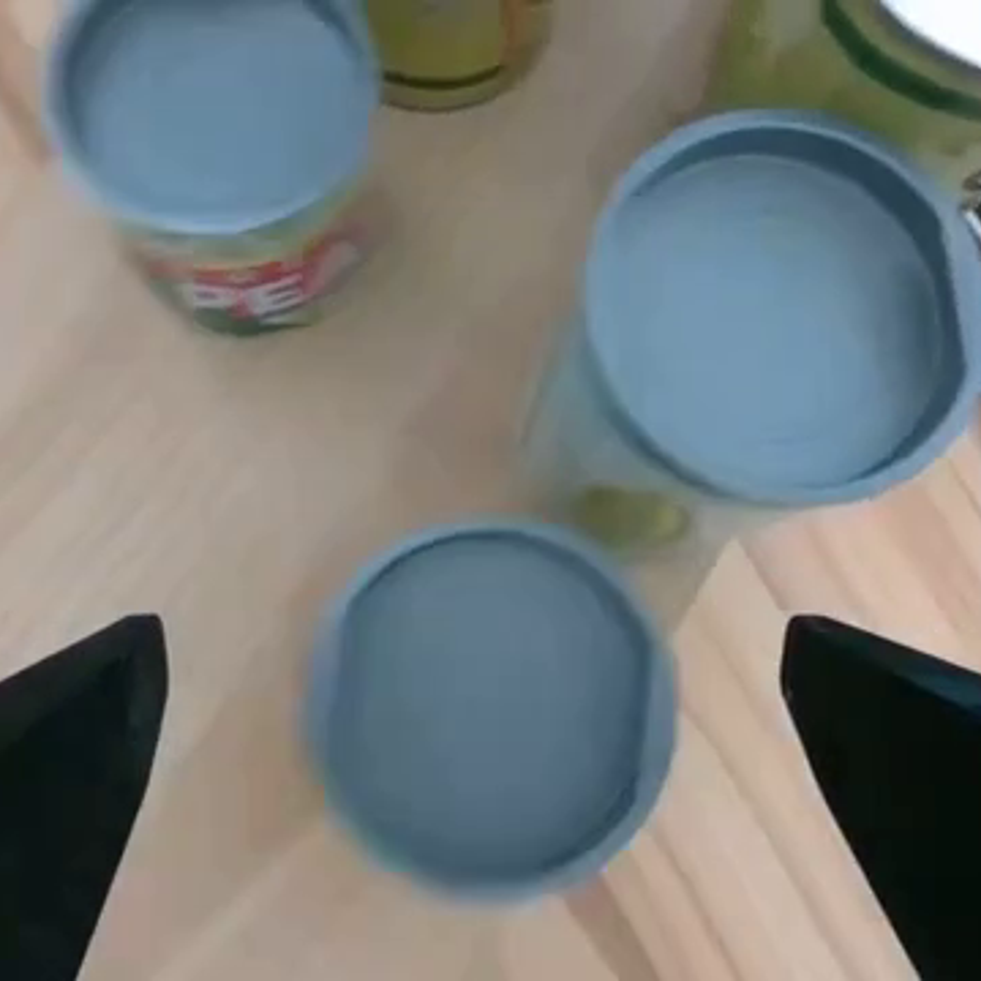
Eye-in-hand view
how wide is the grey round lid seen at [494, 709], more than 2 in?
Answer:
Yes.
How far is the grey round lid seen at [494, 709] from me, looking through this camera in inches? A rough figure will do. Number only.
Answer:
6
